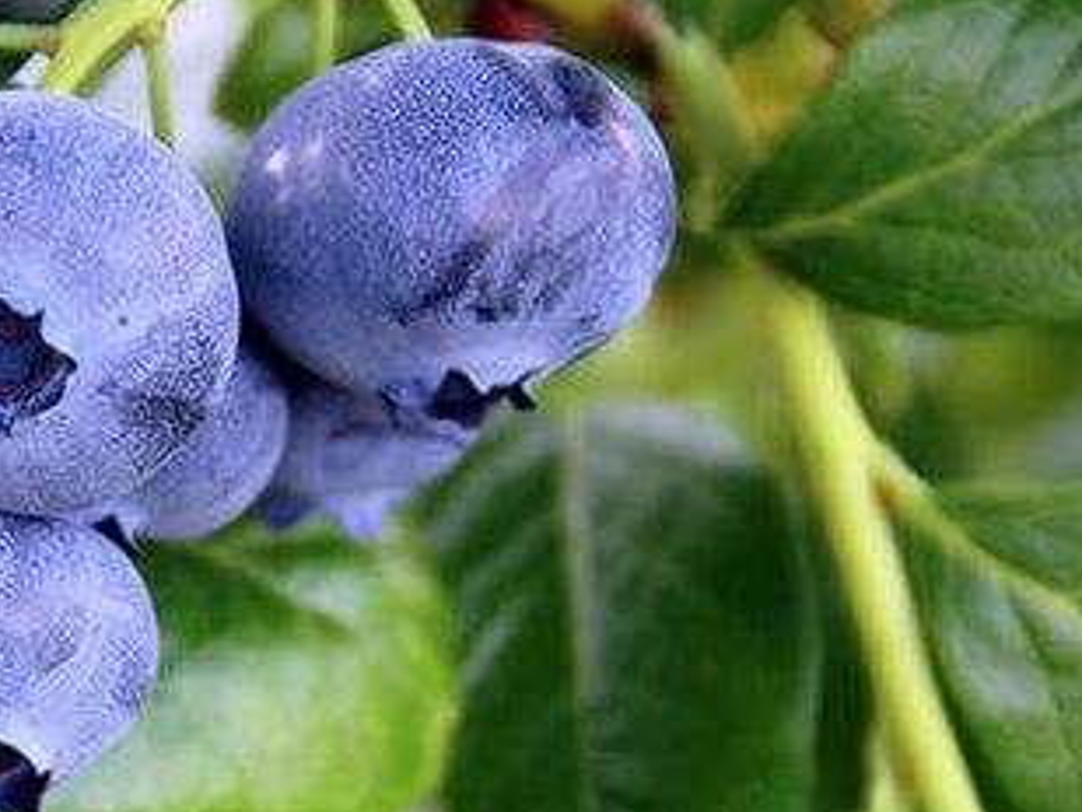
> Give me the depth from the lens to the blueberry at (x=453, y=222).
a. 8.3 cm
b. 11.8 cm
b
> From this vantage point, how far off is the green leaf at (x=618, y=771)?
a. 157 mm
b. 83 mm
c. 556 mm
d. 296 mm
a
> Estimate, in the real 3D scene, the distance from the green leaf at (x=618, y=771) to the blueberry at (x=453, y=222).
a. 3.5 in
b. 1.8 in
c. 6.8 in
b
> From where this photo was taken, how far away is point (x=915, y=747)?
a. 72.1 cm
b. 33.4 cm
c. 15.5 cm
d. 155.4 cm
c
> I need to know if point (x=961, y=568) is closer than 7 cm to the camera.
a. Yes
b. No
b
